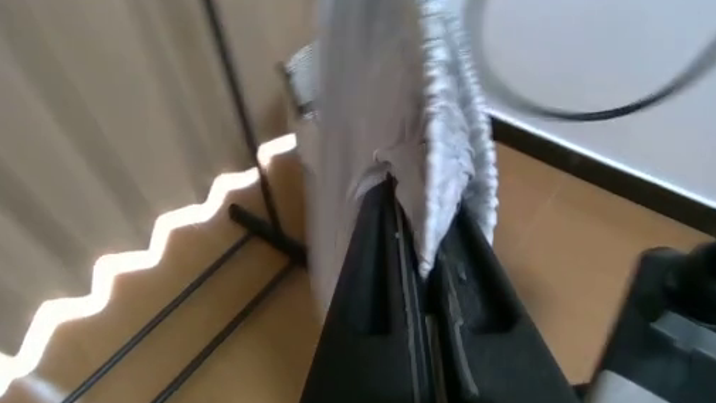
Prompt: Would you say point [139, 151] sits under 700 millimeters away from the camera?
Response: No

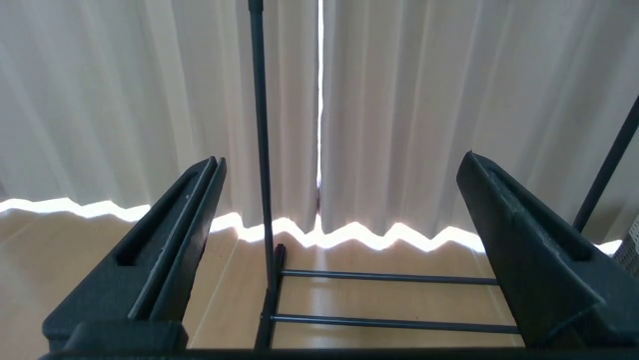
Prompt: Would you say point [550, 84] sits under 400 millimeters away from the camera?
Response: No

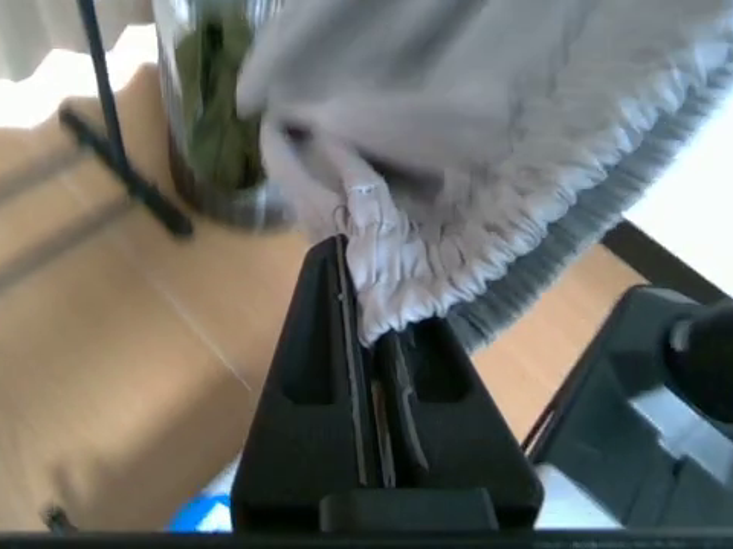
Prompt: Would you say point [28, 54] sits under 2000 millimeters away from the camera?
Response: Yes

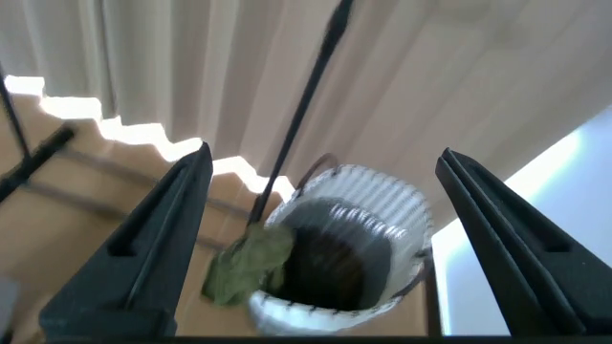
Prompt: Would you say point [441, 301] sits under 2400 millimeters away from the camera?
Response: Yes

